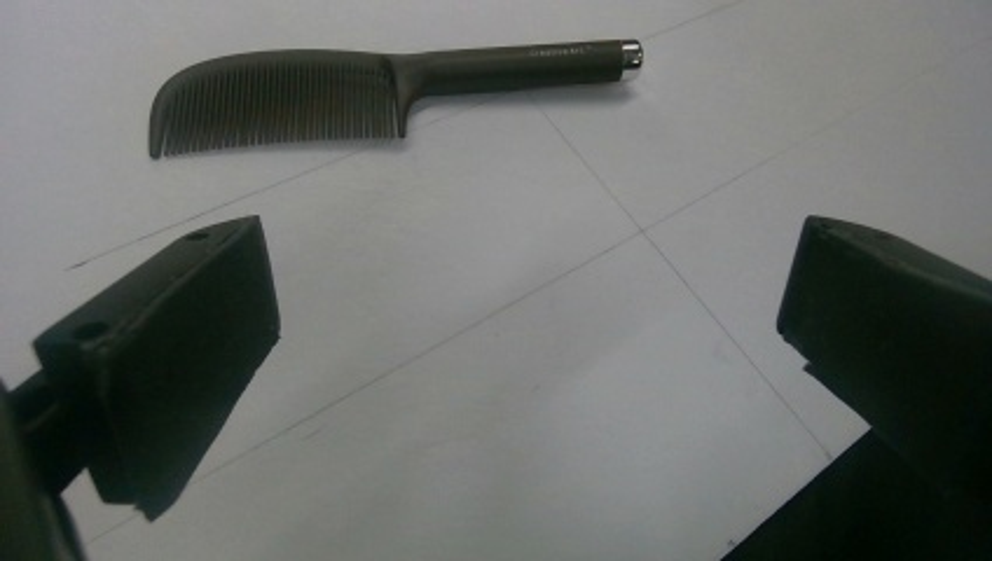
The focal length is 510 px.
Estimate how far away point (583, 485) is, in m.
0.166
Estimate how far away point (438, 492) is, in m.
0.161
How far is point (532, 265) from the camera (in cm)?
20.1
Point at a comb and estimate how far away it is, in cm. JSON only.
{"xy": [274, 97], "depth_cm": 21.9}
